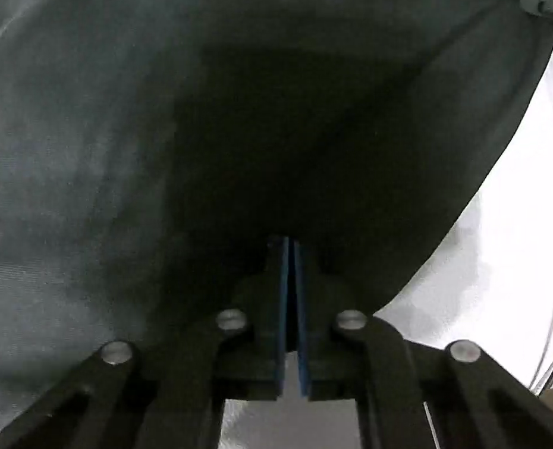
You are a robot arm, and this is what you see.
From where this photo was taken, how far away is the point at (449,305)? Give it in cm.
15.2

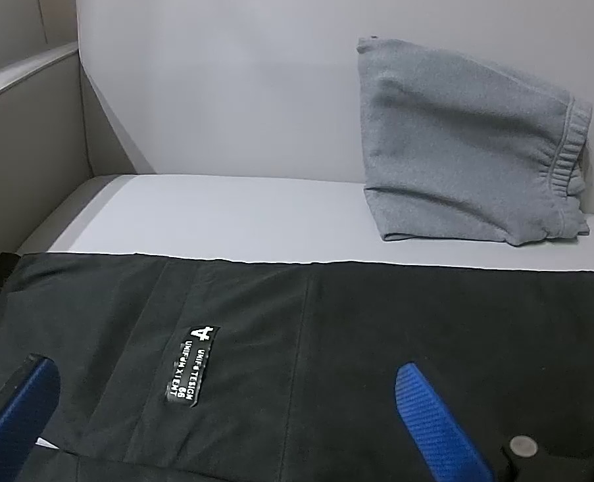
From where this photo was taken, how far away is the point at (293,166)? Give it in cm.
60.5

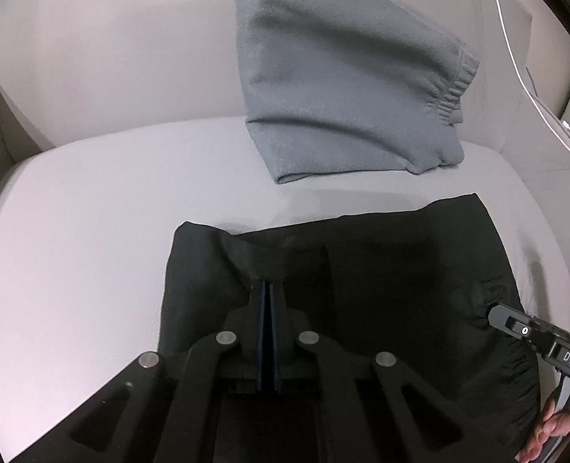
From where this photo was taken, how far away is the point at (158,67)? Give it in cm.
22.0

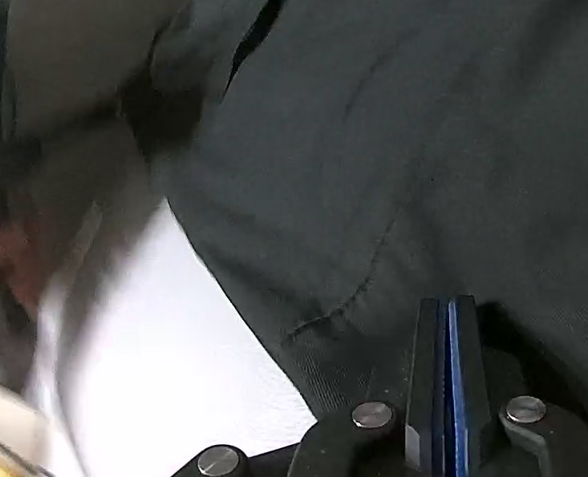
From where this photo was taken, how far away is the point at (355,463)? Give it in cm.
7.7

